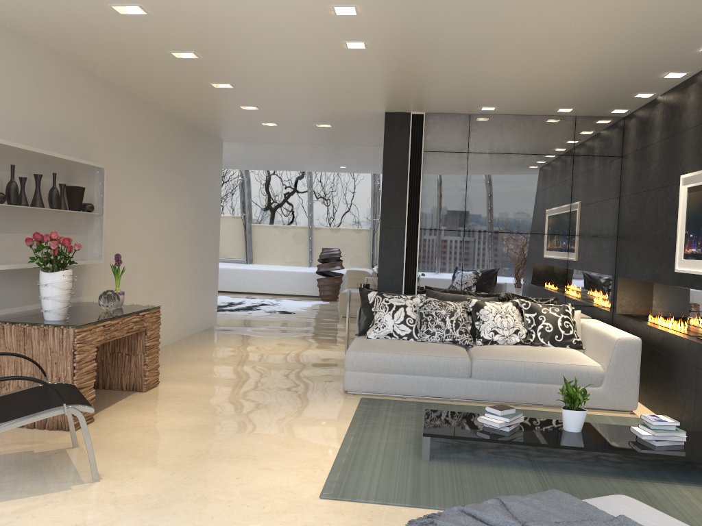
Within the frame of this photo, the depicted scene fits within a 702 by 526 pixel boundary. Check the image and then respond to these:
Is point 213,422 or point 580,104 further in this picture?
point 580,104

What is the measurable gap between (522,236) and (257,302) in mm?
7548

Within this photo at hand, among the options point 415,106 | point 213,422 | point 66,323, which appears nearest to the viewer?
point 66,323

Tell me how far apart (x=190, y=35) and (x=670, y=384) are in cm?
478

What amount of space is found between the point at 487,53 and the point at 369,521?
3.43 meters

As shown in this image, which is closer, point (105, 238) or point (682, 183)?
point (682, 183)

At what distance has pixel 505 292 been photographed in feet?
22.3

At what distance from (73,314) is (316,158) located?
22.6 ft

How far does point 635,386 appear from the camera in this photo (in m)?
5.34

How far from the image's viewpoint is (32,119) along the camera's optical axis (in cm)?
486

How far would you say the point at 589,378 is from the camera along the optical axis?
5.38 meters

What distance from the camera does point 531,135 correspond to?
6721 millimetres

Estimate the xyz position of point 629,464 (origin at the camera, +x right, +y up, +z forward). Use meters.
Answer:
(1.87, -1.35, 4.07)

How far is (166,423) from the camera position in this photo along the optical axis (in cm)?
455

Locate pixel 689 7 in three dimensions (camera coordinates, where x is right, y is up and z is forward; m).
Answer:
(2.01, 1.52, 3.61)

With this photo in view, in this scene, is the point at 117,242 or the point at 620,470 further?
the point at 117,242

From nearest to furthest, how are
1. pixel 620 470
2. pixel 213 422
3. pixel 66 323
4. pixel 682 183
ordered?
1. pixel 620 470
2. pixel 66 323
3. pixel 213 422
4. pixel 682 183

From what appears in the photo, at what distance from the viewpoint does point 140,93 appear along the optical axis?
648 centimetres

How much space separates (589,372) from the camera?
5.38 metres

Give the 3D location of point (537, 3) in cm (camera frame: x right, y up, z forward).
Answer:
(112, 156, 366)

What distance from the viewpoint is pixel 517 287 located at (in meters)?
6.79

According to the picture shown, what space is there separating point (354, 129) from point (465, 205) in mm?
2064

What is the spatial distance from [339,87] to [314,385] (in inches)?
114
